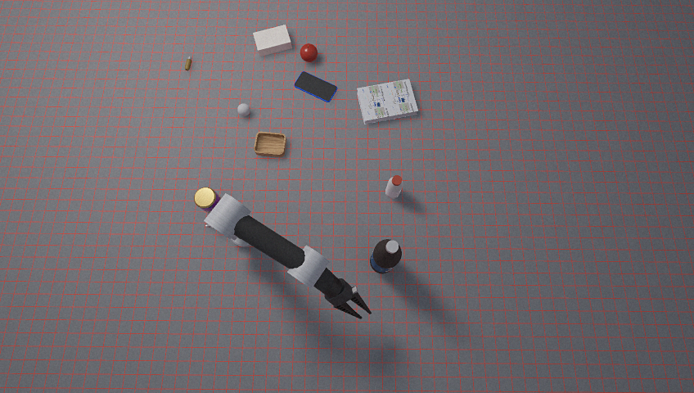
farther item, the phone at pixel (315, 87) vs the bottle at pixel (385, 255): The phone
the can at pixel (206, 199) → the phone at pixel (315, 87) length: 55 cm
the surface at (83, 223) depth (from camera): 129 cm
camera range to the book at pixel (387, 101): 139 cm
